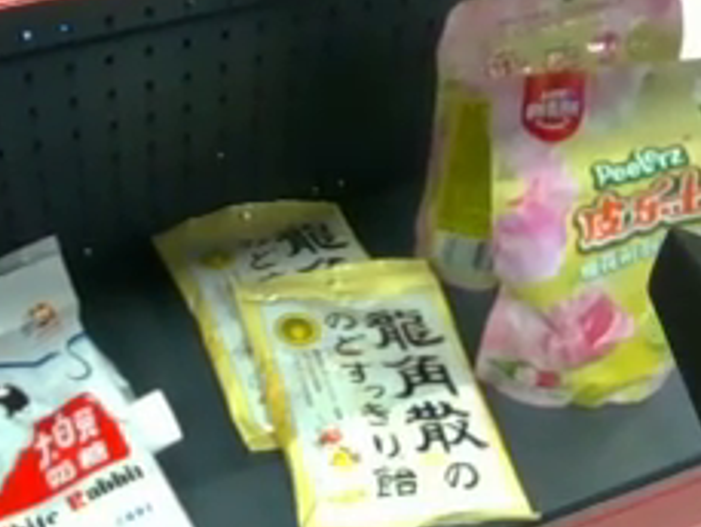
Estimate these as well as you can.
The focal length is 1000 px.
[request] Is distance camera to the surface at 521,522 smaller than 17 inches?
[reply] no
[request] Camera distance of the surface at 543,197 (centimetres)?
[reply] 54.2 centimetres
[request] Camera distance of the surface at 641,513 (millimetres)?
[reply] 599 millimetres
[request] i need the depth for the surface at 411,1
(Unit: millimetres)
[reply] 664 millimetres
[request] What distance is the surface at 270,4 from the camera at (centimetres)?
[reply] 61.3 centimetres
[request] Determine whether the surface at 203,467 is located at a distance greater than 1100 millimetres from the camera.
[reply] no
